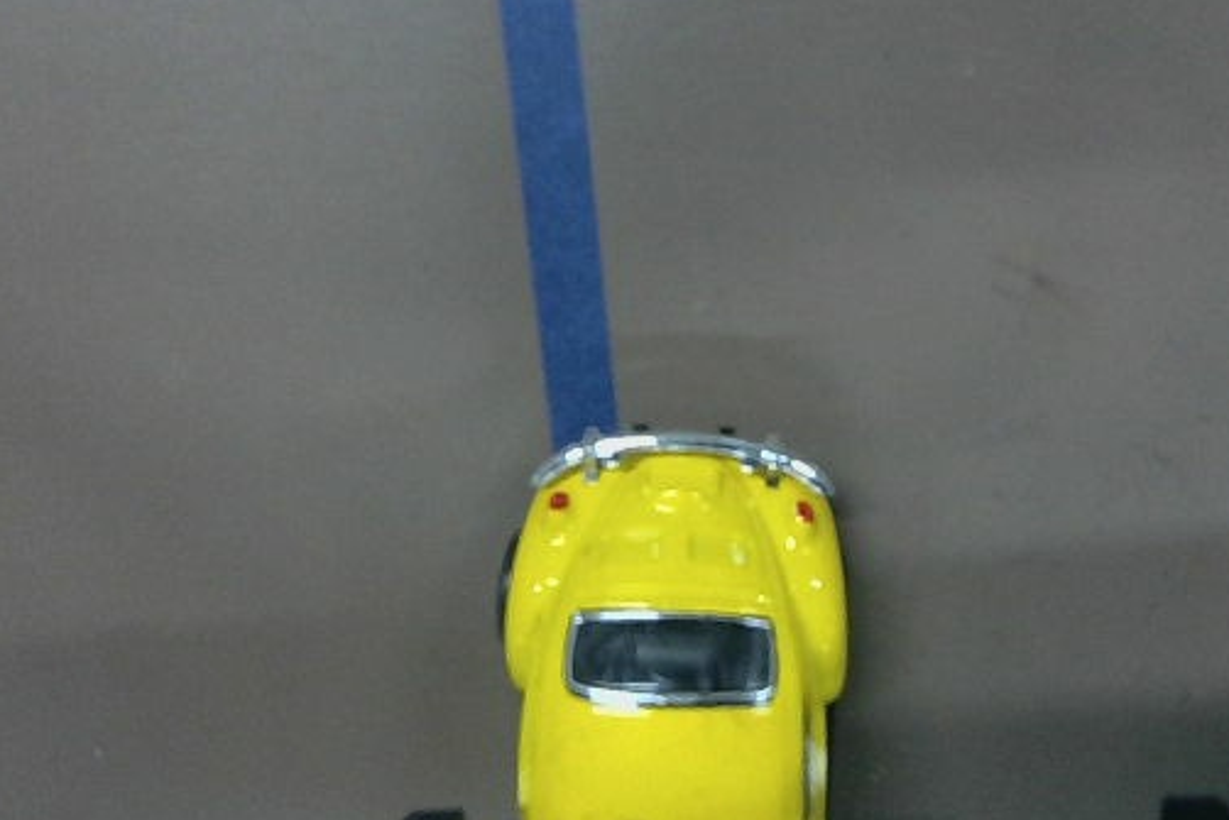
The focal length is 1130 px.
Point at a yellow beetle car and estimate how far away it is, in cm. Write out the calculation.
Location: (672, 578)
Edge pixels: (522, 718), (826, 718)
Apparent span = 826 − 522 = 304 px
True span ≈ 3.9 cm
Distance = focal length × true span / apparent span = 1130 × 3.9 / 304 = 14.5 cm
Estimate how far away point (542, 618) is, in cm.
14.7
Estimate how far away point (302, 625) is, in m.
0.18
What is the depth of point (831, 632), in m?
0.15
